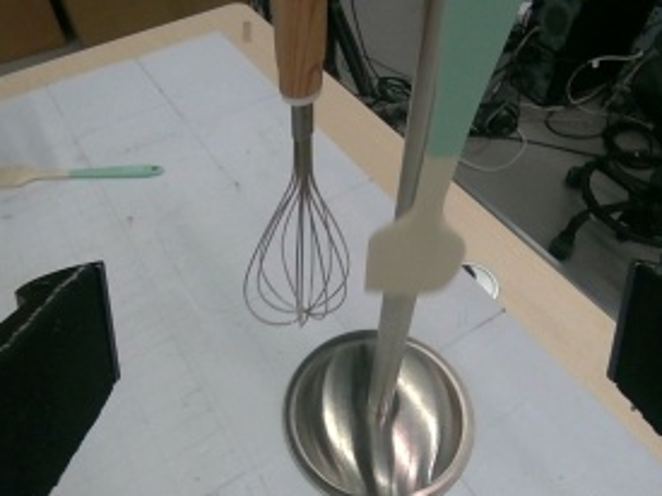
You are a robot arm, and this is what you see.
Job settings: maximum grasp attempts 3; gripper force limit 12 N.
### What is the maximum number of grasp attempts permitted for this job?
The maximum number of grasp attempts is 3.

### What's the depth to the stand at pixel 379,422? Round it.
I'd estimate 0.40 m.

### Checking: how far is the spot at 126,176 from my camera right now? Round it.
Its depth is about 0.58 m.

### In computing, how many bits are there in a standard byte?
Eight bits

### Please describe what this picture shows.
The picture shows a wire whisk and a green and cream spatula hanging upright near a metal stand with a round, shiny base, with a similar utensil lying to the left and black gripper fingers at the edges.

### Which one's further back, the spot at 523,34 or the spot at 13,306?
The spot at 523,34 is more distant.

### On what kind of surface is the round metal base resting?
It rests on a table with a white covering and a light wooden edge.

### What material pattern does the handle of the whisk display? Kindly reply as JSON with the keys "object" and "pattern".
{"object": "whisk handle", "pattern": "wood grain"}

